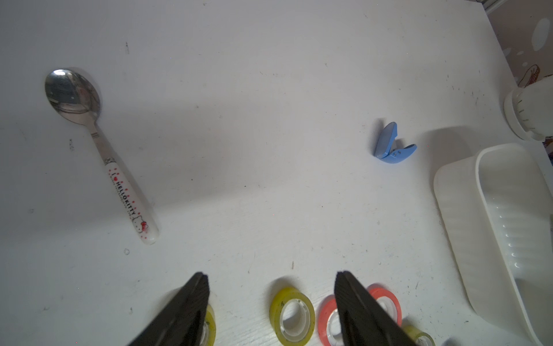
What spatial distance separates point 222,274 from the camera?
7.98 inches

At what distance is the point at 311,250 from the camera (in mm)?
236

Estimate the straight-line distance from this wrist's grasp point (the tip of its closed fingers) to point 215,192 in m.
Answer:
0.141

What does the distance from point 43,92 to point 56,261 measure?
5.96 inches

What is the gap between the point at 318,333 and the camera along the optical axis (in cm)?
21.8

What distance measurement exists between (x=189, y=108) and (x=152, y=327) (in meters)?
0.211

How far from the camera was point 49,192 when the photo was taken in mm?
175

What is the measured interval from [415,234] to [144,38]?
0.439 m

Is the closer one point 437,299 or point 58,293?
point 58,293

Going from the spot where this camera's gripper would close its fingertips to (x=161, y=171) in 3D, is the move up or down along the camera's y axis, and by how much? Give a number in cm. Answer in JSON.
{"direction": "up", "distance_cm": 4.8}

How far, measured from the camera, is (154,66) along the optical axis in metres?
0.227

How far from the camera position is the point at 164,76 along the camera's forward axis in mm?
228

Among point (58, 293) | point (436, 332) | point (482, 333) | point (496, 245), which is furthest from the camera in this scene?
point (482, 333)

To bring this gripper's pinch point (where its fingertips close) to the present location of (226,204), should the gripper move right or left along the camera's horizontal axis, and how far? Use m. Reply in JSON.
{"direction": "left", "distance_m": 0.052}

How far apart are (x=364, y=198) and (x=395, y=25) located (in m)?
0.343

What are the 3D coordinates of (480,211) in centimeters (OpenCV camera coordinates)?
(27.1, 5.2, 25.3)

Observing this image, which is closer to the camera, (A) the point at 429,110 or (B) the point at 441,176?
(B) the point at 441,176

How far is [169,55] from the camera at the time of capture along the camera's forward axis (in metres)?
0.235

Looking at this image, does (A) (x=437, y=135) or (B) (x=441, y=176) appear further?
(A) (x=437, y=135)

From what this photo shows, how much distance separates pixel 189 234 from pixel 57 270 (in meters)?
0.106

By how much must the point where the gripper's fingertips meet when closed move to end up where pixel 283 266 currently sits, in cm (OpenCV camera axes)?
(1.2, 5.4, 12.7)

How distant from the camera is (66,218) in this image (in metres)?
0.175

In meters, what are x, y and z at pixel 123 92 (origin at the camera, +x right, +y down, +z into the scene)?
(-0.163, -0.078, 0.212)

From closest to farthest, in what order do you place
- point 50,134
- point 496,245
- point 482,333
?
point 50,134, point 496,245, point 482,333

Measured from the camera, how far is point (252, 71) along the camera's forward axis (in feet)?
0.867

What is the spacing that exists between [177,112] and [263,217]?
151mm

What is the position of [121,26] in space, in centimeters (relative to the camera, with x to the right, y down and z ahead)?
(-17.7, -15.6, 22.6)
